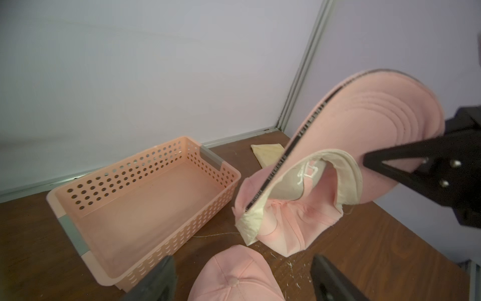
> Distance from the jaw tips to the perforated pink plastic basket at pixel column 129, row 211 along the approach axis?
222 millimetres.
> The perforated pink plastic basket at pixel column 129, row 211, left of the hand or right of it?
Left.
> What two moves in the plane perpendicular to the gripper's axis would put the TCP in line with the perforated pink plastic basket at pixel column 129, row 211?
242 millimetres left, 164 millimetres down.
